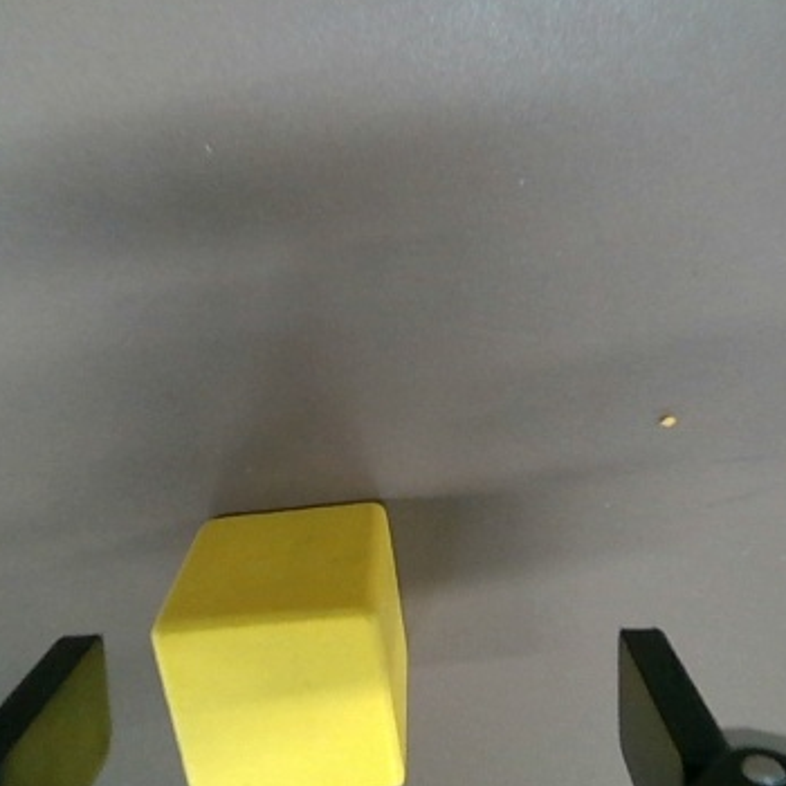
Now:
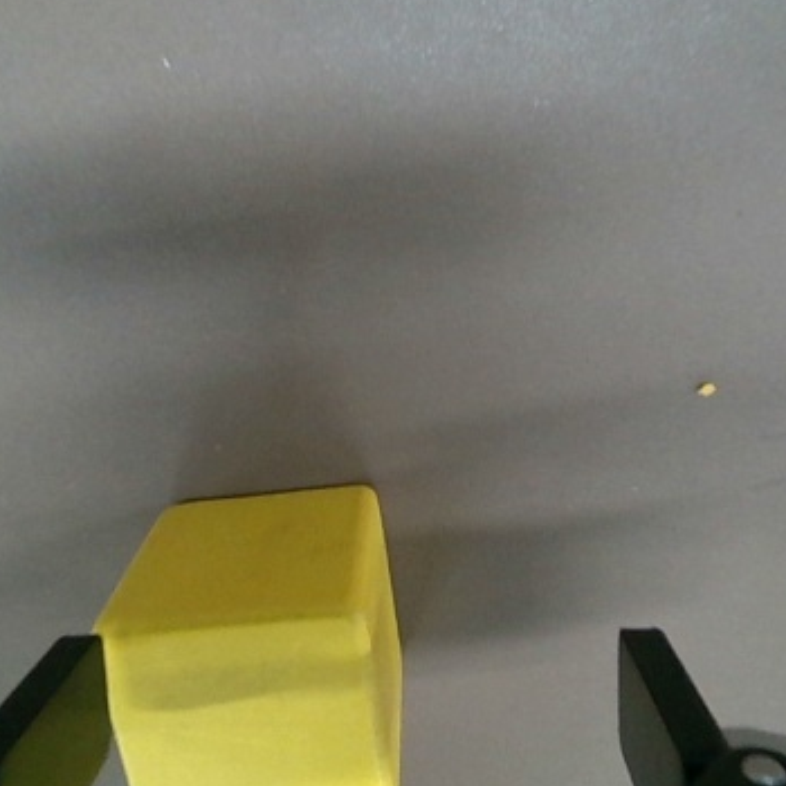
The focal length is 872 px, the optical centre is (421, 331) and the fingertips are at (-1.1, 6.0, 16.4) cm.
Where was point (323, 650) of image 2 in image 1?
[343, 644]
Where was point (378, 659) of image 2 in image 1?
[389, 650]
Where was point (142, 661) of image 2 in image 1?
[191, 653]
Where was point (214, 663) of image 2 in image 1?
[252, 655]
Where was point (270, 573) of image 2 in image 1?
[297, 580]
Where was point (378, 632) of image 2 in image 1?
[388, 628]
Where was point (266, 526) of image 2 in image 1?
[291, 539]
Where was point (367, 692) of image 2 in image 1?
[380, 678]
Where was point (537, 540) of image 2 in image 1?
[525, 545]
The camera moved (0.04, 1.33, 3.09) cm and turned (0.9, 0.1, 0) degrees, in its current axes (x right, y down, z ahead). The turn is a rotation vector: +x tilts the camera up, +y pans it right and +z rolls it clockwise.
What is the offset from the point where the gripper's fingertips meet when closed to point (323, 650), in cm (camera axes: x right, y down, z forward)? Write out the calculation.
Same point in image 1: (343, 644)
Lens distortion: small
Corrected for the turn = (343, 644) rotated by (-0.9, -0.1, 0) degrees = (341, 660)
Parallax in x = 341 − 323 = 18 px
Pixels from centre = 341 − 421 = -80 px
Depth = (focal length × move right − pixels from centre × move ahead) / parallax = (872 × 0.04 − (-80) × 3.09) / 18 = (34.88 − (-247.2)) / 18 = 282.08 / 18 = 15.7 cm
Right of the camera = (x − centre x) × depth / focal length = (323 − 421) × 15.7 / 872 = -1.8 cm
Down from the camera = (y − centre y) × depth / focal length = (650 − 331) × 15.7 / 872 = 5.7 cm
From the fingertips = (right, down, depth) − fingertips = (-1.8, 5.7, 15.7) − (-1.1, 6.0, 16.4) = (-0.7, -0.3, -0.7) cm
Between the fingers? yes
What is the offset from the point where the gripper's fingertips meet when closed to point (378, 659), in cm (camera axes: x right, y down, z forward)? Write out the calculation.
Same point in image 1: (389, 650)
Lens distortion: small
Corrected for the turn = (389, 650) rotated by (-0.9, -0.1, 0) degrees = (387, 666)
Parallax in x = 387 − 378 = 9 px, too small to triangulate
Depth ≈ 15.9 cm
Right of the camera = (x − centre x) × depth / focal length = (378 − 421) × 15.9 / 872 = -0.8 cm
Down from the camera = (y − centre y) × depth / focal length = (659 − 331) × 15.9 / 872 = 6.0 cm
From the fingertips = (right, down, depth) − fingertips = (-0.8, 6.0, 15.9) − (-1.1, 6.0, 16.4) = (0.3, 0.0, -0.5) cm
Between the fingers? yes
